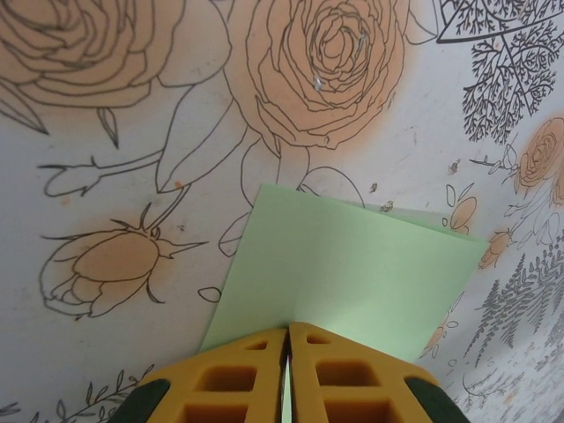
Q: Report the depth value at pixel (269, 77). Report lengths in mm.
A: The camera sees pixel (269, 77) at a depth of 60 millimetres.
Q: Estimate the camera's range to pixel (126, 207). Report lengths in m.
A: In this image, the depth of pixel (126, 207) is roughly 0.057 metres.
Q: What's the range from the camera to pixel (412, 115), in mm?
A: The z-distance from the camera to pixel (412, 115) is 82 millimetres.
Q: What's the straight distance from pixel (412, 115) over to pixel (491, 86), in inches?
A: Pixel (491, 86) lies at a distance from pixel (412, 115) of about 1.2 inches.
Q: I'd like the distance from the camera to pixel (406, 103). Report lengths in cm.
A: From where the picture was taken, pixel (406, 103) is about 7.9 centimetres away.
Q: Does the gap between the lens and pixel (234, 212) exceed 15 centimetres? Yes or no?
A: no
